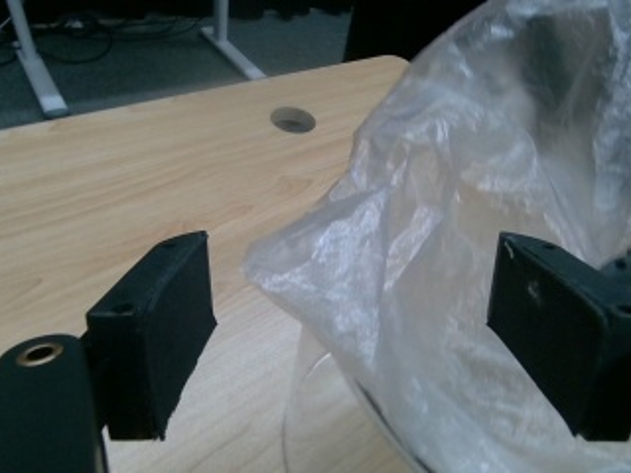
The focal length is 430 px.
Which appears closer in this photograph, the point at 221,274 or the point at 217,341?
the point at 217,341

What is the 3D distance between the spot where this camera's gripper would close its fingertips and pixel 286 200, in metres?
0.271

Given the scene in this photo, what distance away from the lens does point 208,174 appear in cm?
38.2

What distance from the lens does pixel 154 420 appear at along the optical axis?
0.231ft

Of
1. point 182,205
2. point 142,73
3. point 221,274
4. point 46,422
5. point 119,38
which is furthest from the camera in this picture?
point 119,38

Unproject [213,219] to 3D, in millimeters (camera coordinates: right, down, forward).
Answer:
(-83, -14, 347)

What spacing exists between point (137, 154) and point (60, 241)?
0.366 feet

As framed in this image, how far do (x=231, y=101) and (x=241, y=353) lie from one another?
0.298m

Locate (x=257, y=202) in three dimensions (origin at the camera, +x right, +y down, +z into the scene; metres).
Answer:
(-0.050, -0.030, 0.371)

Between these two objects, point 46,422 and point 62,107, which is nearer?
point 46,422

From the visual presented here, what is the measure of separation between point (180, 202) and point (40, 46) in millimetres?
1751

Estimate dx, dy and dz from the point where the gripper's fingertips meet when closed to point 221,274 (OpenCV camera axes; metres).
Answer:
(-0.077, 0.021, 0.200)

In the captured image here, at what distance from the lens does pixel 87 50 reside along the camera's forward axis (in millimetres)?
1682

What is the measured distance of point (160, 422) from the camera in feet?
0.235

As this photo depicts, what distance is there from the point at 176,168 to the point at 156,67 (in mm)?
1538

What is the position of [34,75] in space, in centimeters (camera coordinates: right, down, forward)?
(-96.6, -55.2, 144.8)

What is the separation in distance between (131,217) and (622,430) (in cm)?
33.0

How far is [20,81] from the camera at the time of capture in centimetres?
146.5

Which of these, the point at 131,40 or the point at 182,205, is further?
the point at 131,40

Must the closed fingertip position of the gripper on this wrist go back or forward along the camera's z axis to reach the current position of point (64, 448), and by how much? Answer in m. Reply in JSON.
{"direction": "back", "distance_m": 0.067}

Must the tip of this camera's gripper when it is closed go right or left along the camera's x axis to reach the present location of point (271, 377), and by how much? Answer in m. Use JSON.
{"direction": "left", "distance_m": 0.036}

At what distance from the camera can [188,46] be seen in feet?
6.090

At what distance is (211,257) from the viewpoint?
1.057ft

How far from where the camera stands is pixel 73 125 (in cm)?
39.3

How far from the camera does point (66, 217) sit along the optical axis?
1.049 ft

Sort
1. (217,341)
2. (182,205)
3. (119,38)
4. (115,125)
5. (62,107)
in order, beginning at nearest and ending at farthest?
(217,341) → (182,205) → (115,125) → (62,107) → (119,38)

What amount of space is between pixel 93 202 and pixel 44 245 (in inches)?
2.04
